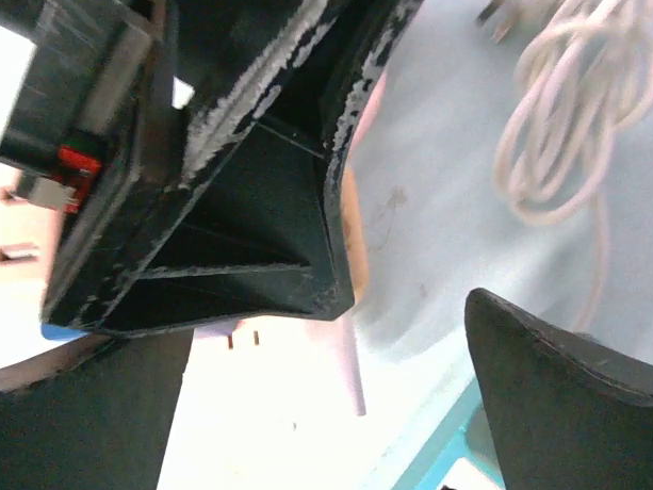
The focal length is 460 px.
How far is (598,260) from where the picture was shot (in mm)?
251

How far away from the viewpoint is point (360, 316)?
24.9cm

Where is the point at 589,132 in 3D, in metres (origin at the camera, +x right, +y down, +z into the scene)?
(0.145, -0.062, 0.250)

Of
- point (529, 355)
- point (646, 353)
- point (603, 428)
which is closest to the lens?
point (603, 428)

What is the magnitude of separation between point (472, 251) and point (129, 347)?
0.197 m

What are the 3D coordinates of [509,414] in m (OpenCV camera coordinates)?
(0.045, 0.042, 0.112)

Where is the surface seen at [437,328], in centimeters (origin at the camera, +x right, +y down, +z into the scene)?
(5.9, 4.5, 24.6)

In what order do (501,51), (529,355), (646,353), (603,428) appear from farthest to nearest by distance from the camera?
1. (501,51)
2. (646,353)
3. (529,355)
4. (603,428)

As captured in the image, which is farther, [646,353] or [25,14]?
[646,353]

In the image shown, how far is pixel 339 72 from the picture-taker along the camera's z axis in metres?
0.070

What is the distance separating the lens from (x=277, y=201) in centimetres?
9.8

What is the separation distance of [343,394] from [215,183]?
117mm

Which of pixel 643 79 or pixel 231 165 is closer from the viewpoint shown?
pixel 231 165

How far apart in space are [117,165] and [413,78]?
0.241 meters

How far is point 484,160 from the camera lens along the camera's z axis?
0.268m

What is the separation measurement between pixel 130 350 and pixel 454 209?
7.91 inches

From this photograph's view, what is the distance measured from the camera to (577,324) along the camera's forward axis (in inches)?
9.57

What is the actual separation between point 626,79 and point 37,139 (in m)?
0.277

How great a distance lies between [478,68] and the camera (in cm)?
28.3

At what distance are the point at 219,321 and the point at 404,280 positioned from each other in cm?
15.0

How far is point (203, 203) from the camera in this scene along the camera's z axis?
95mm

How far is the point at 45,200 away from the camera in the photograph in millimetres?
102
